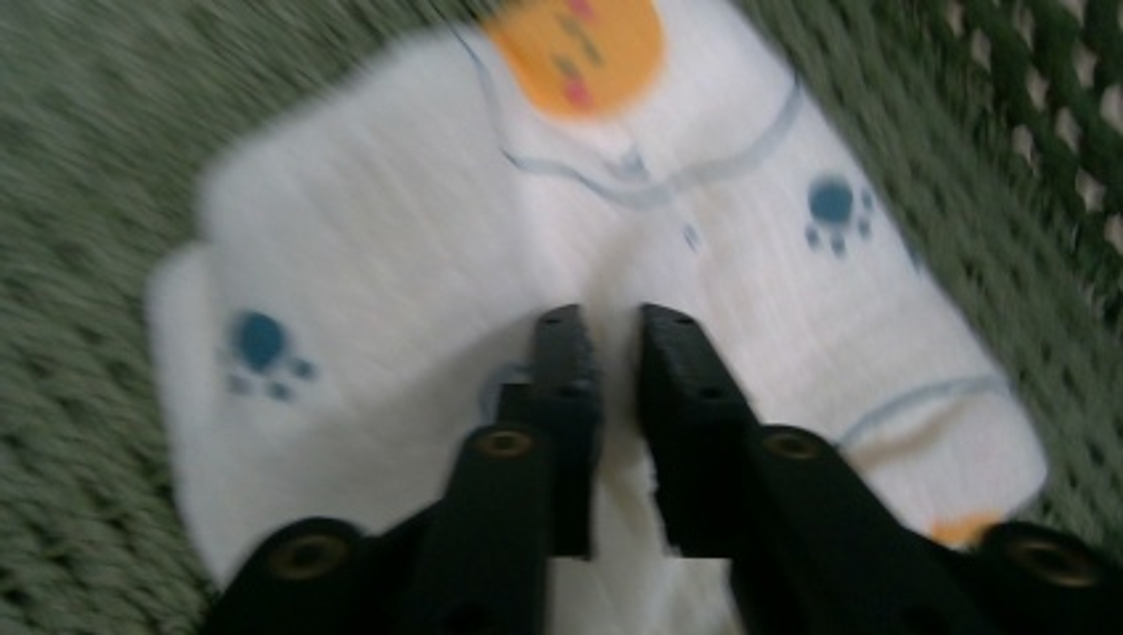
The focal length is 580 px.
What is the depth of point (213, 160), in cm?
11.6
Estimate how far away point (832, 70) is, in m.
0.134
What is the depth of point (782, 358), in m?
0.100
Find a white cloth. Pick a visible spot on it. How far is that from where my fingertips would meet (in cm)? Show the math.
Where the fingertips would meet: at (610, 355), depth ≈ 11.4 cm
White cloth: at (422, 215), depth ≈ 11.7 cm
Ahead = object depth - fingertip depth = 11.7 - 11.4 = 0.3 cm
Right of the fingertips ≈ -3.8 cm
Down from the fingertips ≈ -2.8 cm
Straight-line distance = √(ahead² + right² + down²) = √(0.3² + (-3.8)² + (-2.8)²) = 4.7 cm
